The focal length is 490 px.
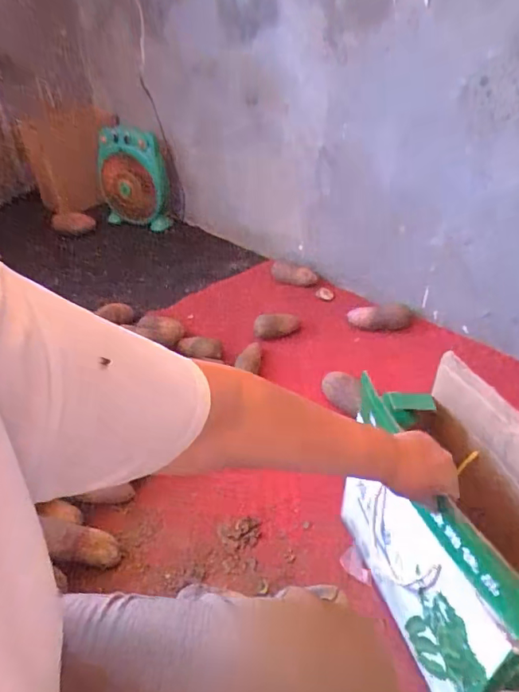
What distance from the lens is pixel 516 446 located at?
24.83 inches

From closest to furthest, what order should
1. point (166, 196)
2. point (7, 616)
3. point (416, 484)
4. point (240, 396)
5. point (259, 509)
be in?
point (7, 616) < point (240, 396) < point (416, 484) < point (259, 509) < point (166, 196)

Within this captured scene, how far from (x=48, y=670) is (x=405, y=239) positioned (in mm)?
1209

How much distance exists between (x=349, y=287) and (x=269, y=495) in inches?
30.09

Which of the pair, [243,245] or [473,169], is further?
[243,245]

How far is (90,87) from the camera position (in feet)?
4.87

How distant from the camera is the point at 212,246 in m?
1.69

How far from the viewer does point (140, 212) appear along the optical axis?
1654 mm

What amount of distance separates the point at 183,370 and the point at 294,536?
0.65m

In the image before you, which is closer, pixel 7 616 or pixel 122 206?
pixel 7 616

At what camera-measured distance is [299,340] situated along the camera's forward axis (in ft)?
4.39

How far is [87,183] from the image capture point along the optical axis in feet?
5.43

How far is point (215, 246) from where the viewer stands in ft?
5.56

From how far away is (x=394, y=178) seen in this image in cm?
119.6

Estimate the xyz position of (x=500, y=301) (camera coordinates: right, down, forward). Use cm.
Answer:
(58.4, -10.7, 119.9)

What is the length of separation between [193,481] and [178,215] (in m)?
1.00

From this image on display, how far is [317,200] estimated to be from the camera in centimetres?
140.6

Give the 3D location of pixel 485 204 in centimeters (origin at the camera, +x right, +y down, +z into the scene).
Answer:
(48.6, -30.5, 106.6)

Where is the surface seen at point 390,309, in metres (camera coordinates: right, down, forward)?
(0.352, -0.100, 1.330)

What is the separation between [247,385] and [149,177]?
52.67 inches

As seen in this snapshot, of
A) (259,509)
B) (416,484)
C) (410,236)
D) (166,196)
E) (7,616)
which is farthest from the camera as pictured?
(166,196)

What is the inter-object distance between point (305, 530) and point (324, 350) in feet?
1.81
